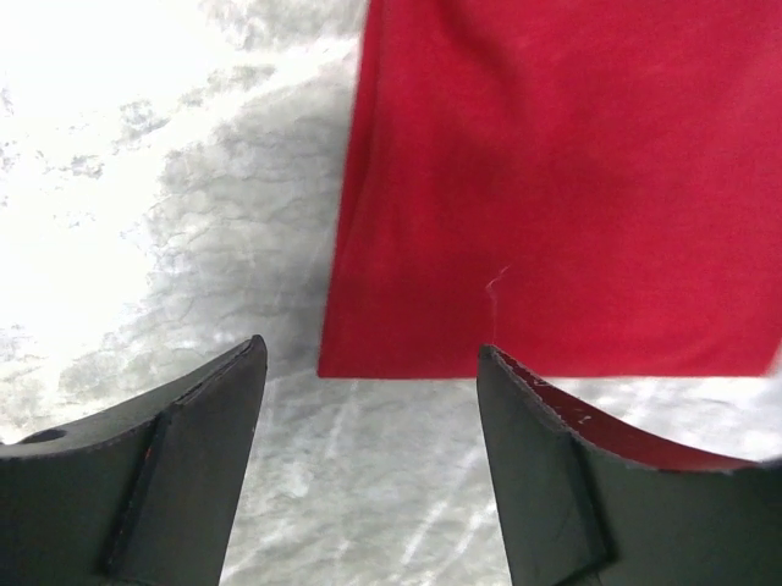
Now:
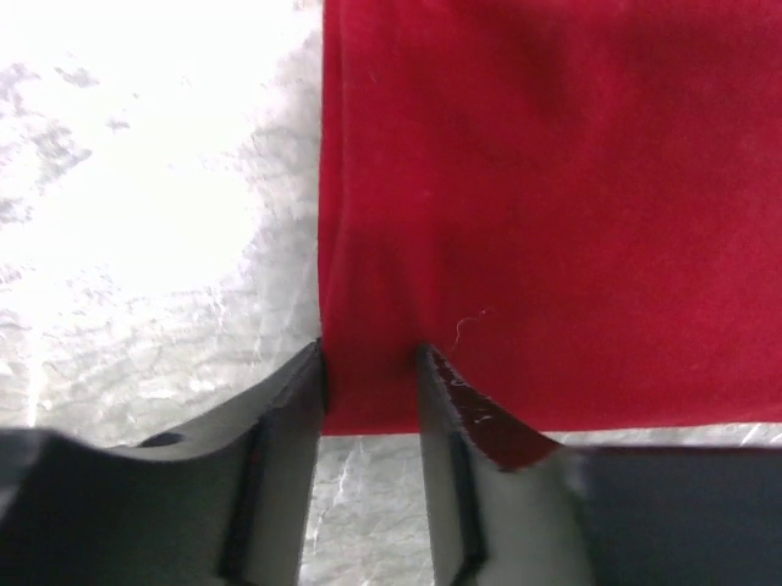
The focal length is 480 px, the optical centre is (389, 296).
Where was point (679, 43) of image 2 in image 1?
[591, 86]
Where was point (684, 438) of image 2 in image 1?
[601, 394]
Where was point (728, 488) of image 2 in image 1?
on the gripper
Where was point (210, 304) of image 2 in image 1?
[243, 260]
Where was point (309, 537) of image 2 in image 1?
[299, 494]
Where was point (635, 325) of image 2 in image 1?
[567, 290]
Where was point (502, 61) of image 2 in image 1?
[482, 84]
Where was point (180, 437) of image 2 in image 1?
on the gripper
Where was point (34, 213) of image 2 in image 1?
[105, 168]
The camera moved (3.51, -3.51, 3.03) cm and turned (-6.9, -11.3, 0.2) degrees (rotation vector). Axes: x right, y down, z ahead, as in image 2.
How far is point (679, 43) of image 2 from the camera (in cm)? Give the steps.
Match in image 1: (591, 86)
Lens distortion: small
With the camera's turn undone = (591, 86) rotated by (6.9, 11.3, -0.2) degrees = (733, -19)
Disparity in y = -19 - 43 = -62 px
Pixels from centre = -19 - 296 = -315 px
Depth = (focal length * move down - pixels from centre * move ahead) / disparity = (480 * (-3.51) - (-315) * 3.03) / (-62) = (-1684.8 - (-954.45)) / (-62) = -730.35 / (-62) = 11.8 cm
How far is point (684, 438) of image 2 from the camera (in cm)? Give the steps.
Match in image 1: (601, 394)
Lens distortion: small
With the camera's turn undone = (601, 394) rotated by (6.9, 11.3, -0.2) degrees = (722, 342)
Disparity in y = 342 - 438 = -96 px
Pixels from centre = 342 - 296 = 46 px
Depth = (focal length * move down - pixels from centre * move ahead) / disparity = (480 * (-3.51) - 46 * 3.03) / (-96) = (-1684.8 - 139.38) / (-96) = -1824.18 / (-96) = 19.0 cm
